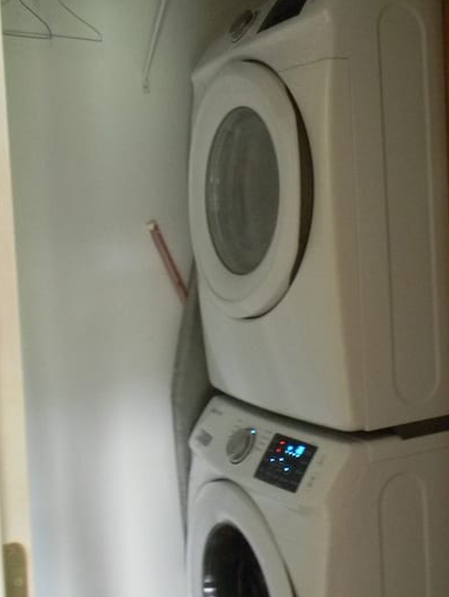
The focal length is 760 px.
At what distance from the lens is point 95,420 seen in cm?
219

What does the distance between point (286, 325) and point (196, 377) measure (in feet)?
1.92

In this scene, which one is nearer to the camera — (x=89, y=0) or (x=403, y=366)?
(x=403, y=366)

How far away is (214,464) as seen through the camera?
6.37ft

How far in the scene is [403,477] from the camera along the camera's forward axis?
166 cm

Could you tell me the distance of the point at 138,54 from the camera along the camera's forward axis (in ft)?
7.03

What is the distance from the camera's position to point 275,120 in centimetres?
161

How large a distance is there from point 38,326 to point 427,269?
1.07 meters

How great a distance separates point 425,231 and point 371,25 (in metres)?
0.45

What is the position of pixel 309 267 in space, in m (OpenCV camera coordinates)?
(0.18, -0.07, 1.60)

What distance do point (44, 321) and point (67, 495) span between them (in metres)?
0.49

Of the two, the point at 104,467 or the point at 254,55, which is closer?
the point at 254,55

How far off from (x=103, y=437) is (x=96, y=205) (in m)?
0.65

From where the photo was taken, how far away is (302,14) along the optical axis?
1.57 m

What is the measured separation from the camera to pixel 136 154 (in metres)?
2.18

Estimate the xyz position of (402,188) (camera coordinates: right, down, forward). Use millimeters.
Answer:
(380, -236, 1603)

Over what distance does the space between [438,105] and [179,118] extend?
2.78 ft

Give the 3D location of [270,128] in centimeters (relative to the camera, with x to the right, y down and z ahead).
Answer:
(10, -37, 164)

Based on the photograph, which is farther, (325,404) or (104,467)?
(104,467)

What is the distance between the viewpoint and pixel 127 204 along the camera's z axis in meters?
2.18

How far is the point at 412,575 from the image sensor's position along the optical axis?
1678mm
